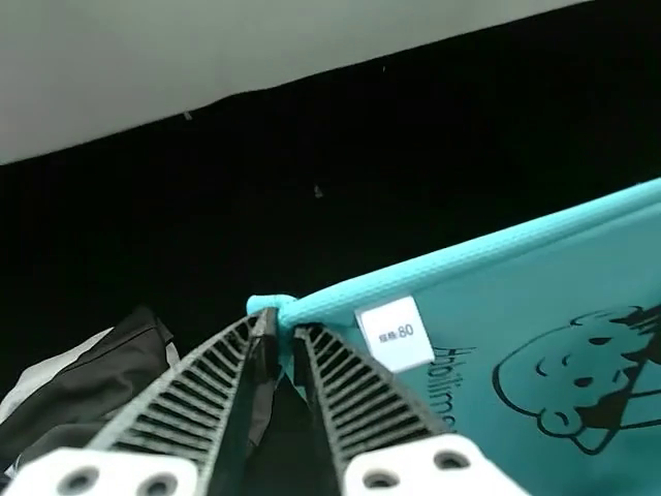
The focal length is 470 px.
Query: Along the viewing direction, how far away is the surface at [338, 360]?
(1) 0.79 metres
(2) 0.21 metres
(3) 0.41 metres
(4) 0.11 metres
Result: (4)
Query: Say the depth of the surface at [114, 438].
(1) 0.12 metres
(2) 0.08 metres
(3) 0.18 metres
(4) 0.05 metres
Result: (2)
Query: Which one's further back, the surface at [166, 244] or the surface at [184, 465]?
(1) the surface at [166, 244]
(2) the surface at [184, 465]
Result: (1)
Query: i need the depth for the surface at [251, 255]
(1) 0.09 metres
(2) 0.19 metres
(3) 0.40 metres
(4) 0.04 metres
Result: (3)
